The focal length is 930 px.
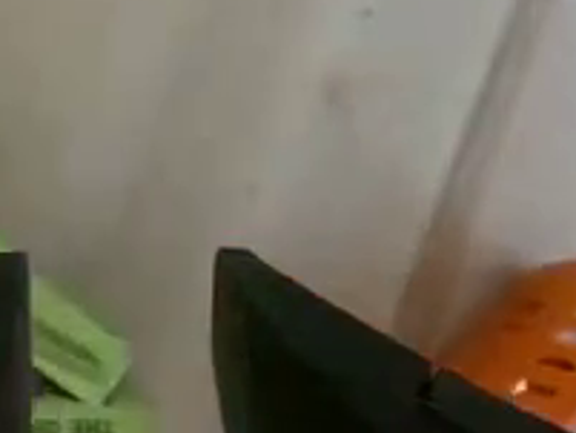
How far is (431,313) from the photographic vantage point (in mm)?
238

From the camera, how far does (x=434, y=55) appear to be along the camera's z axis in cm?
23.2

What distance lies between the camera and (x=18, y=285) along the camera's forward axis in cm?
9.3

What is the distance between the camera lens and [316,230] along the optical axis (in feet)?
0.73

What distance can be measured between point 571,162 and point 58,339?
0.14 metres

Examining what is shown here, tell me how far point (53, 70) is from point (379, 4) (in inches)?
3.12

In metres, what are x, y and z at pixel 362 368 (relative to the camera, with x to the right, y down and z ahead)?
(0.006, 0.012, 0.082)

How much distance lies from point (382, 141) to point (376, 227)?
20 millimetres

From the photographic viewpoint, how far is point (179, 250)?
0.21 m

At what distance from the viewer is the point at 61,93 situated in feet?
0.63

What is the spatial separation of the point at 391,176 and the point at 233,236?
1.63 inches

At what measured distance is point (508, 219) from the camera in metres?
0.24

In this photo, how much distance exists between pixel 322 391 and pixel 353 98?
149mm

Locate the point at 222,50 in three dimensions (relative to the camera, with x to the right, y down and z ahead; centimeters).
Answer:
(-1.5, -3.7, 20.7)

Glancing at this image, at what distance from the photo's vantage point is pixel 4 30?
0.18 metres

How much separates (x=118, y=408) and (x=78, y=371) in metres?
0.02

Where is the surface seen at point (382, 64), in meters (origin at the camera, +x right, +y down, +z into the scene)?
(0.021, -0.035, 0.226)

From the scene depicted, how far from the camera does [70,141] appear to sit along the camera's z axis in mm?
193
